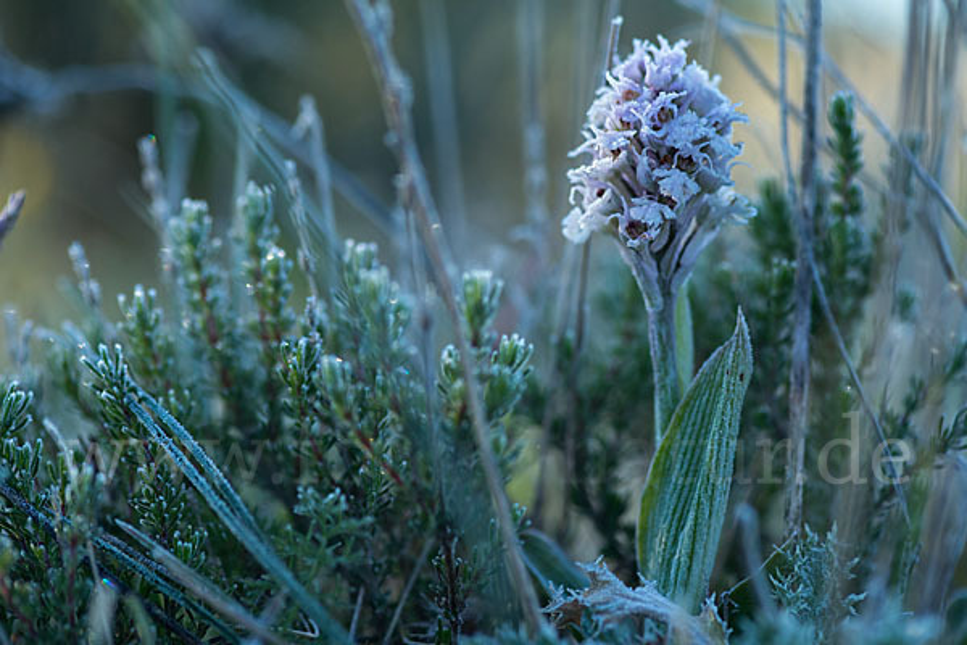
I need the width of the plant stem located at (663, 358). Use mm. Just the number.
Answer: 5
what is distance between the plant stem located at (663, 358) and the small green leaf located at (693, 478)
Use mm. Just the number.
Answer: 23
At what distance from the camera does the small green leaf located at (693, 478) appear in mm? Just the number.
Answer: 226
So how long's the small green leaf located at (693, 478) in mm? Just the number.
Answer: 52
